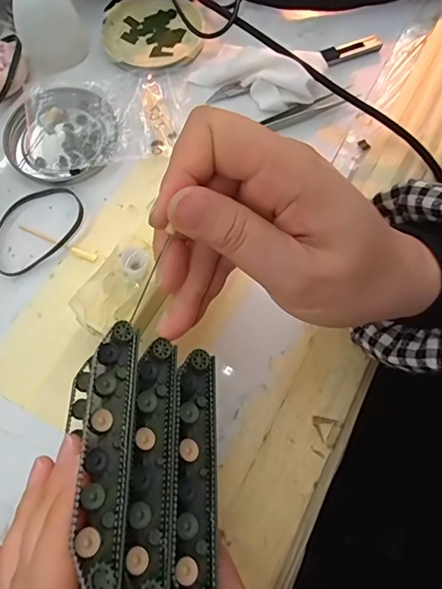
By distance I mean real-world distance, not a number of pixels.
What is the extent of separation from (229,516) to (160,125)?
25.0cm

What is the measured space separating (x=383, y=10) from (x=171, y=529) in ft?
1.31

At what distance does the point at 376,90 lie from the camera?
33.1cm

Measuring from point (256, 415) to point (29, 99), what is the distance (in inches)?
10.37

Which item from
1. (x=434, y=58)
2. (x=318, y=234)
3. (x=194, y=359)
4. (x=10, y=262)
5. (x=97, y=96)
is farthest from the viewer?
(x=434, y=58)

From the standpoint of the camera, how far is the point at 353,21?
35.6cm

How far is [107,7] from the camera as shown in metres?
0.35

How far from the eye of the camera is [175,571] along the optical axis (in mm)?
151

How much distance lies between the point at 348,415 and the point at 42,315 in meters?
0.19

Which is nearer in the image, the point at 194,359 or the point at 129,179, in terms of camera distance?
the point at 194,359

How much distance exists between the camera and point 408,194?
23.1 centimetres

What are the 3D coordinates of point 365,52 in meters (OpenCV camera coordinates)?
(0.110, -0.186, 0.341)

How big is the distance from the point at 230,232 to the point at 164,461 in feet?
0.29

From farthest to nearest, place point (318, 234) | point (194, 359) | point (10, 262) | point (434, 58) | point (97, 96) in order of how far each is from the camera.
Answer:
point (434, 58)
point (97, 96)
point (10, 262)
point (194, 359)
point (318, 234)

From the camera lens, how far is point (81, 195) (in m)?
0.29

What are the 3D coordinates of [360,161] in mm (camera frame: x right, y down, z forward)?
(95, -92, 312)

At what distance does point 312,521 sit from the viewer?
24.6 cm

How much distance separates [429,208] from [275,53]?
0.16 m

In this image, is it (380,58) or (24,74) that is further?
(380,58)

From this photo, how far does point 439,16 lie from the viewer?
35.4 centimetres

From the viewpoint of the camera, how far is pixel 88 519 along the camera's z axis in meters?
0.15

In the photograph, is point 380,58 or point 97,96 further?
point 380,58

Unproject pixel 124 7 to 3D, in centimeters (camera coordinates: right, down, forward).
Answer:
(-7.8, -23.3, 34.0)
